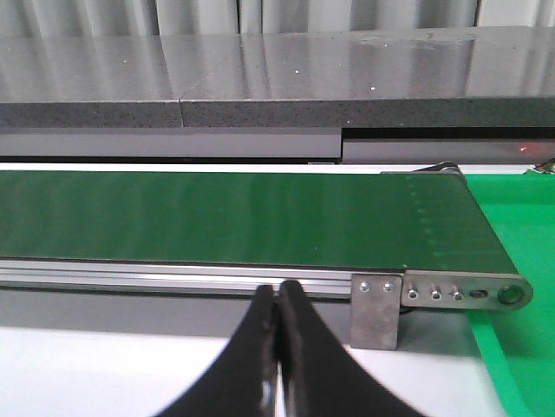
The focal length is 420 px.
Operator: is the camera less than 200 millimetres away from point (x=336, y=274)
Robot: No.
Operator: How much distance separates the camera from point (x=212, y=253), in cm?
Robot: 31.5 centimetres.
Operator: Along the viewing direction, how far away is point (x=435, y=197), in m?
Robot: 0.365 metres.
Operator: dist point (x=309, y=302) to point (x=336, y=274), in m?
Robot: 0.197 metres.
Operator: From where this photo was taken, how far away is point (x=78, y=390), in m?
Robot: 0.302 metres.
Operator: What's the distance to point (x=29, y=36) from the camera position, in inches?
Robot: 46.6 inches.
